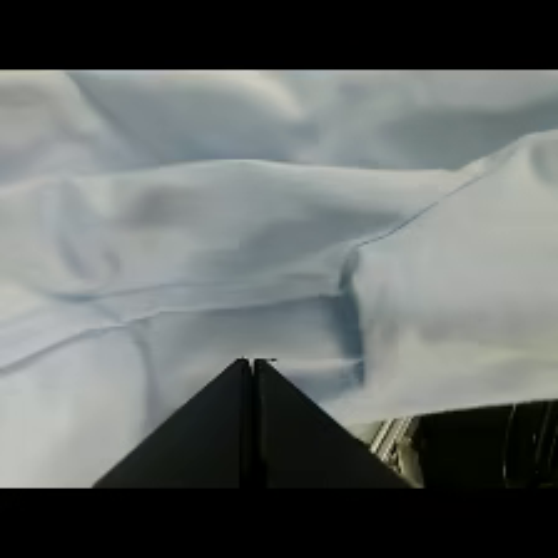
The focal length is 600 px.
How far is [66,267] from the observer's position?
0.23 metres

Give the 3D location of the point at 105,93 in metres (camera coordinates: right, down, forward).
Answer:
(-0.061, -0.078, 0.238)

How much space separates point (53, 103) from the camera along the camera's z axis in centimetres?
22.0

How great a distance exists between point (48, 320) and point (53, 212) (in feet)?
0.14

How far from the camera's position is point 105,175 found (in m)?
0.24

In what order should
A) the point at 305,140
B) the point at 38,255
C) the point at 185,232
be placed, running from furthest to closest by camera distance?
1. the point at 305,140
2. the point at 185,232
3. the point at 38,255

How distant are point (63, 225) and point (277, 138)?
0.14m

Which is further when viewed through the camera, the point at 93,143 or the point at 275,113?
the point at 275,113

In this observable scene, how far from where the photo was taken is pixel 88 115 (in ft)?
0.76

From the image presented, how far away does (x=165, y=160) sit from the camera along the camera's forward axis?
26.7 centimetres

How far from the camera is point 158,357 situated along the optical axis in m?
0.28

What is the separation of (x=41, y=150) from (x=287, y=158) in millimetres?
157

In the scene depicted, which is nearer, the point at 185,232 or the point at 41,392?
the point at 41,392

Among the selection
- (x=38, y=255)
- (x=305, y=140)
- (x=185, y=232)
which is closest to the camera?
(x=38, y=255)

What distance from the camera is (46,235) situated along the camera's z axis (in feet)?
0.74

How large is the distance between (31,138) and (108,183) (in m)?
0.04

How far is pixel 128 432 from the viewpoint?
0.27m

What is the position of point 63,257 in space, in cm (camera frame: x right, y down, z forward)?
(-7.6, -1.2, 23.3)

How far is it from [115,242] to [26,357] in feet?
0.20

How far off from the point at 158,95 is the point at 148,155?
27 mm

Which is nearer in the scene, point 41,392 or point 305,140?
point 41,392

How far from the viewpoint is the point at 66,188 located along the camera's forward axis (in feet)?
0.75

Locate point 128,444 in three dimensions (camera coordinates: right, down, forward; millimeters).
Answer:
(-58, 69, 265)
